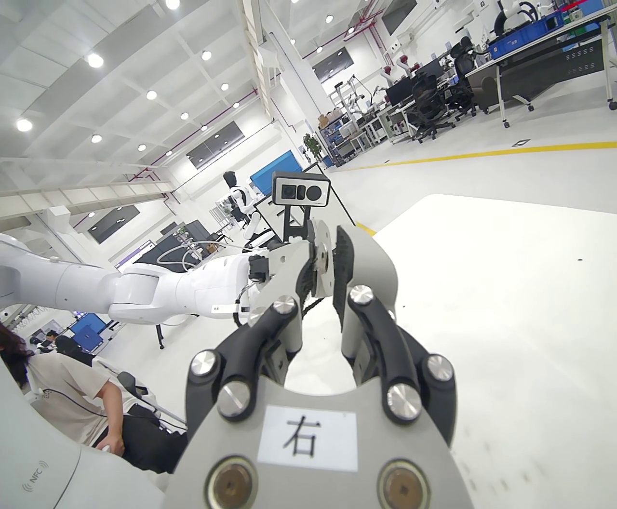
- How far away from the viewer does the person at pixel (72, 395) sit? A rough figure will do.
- 0.8 m
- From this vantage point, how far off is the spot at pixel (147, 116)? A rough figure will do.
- 4.7 m
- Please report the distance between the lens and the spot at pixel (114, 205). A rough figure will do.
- 5.4 m
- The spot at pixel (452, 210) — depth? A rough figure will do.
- 0.5 m
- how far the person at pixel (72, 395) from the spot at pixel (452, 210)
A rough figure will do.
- 1.4 m
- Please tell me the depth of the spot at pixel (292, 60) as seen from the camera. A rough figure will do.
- 4.6 m
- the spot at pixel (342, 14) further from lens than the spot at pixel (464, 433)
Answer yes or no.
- yes
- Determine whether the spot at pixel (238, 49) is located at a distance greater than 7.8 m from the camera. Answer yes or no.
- no
